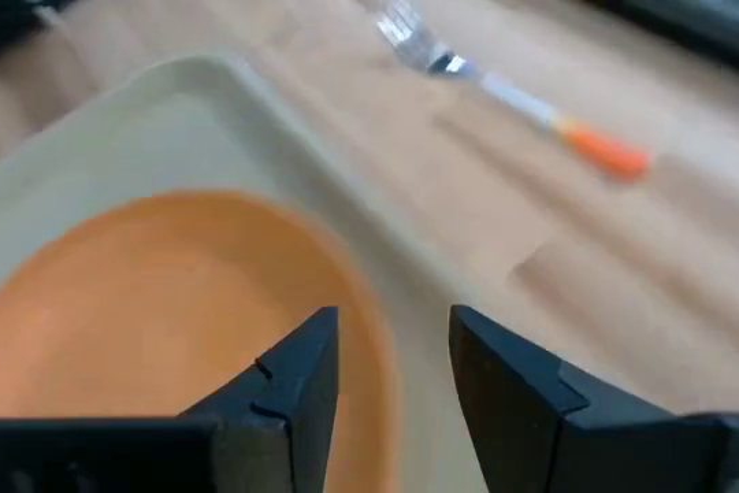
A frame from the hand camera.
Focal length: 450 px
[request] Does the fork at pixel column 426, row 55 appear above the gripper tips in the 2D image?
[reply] Yes.
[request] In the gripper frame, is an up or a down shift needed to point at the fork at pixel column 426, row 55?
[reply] Up.
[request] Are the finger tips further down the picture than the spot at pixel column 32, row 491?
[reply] No.
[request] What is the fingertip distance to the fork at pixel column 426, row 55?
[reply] About 10.5 in.
